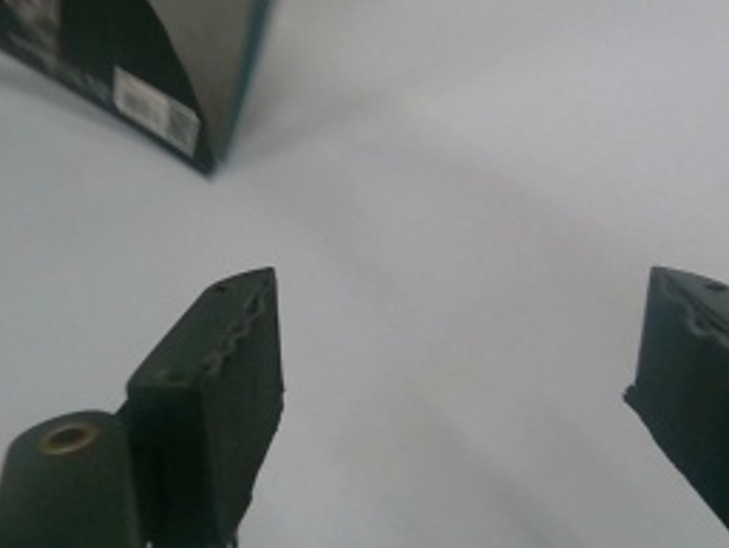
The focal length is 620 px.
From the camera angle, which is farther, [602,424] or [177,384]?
[602,424]

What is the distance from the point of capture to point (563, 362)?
165 millimetres

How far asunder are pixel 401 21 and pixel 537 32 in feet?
0.190

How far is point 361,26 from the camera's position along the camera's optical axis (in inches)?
10.39

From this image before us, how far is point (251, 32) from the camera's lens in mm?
186

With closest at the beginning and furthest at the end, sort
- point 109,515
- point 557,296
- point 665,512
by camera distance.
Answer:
point 109,515 < point 665,512 < point 557,296

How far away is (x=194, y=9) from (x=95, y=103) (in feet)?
0.221

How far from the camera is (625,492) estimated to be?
0.143 m

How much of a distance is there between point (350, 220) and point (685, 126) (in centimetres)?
12.2

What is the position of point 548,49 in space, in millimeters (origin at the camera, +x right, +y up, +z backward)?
(74, 90, -242)

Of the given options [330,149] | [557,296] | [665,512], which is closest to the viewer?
[665,512]

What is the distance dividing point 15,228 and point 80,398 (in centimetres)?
7.7

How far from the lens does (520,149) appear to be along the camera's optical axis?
0.212 meters

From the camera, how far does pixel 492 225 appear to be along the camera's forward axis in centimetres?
19.4

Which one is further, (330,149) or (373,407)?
(330,149)

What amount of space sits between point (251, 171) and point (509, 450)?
0.130 meters

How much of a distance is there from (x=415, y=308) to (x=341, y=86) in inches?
4.19

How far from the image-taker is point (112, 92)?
0.222 meters

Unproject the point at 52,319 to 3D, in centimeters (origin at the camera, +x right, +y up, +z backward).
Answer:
(-9.5, -1.4, -19.5)

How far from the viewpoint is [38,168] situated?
0.774 ft

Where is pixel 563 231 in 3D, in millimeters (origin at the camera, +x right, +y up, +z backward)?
(63, 13, -190)

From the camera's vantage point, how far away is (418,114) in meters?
0.227
